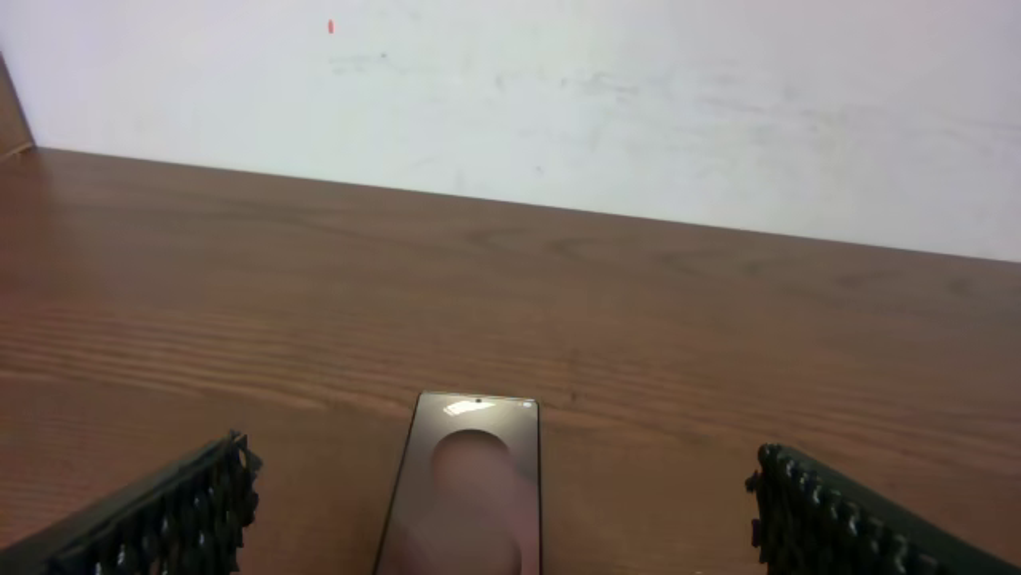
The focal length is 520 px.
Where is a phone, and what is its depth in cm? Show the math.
Location: (463, 529)
Edge pixels: (396, 483), (540, 483)
Size in pixels = 540 - 396 = 144 px
Real size: about 7.6 cm
Depth = focal length * real size / size in pixels = 520 * 7.6 / 144 = 27.4 cm
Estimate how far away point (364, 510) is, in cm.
26.2
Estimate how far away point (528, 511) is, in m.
0.265
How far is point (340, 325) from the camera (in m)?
0.383
